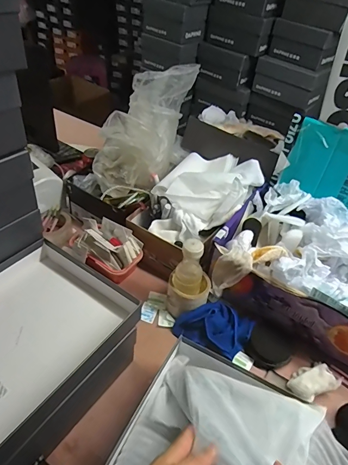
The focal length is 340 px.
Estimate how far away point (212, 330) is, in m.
0.67
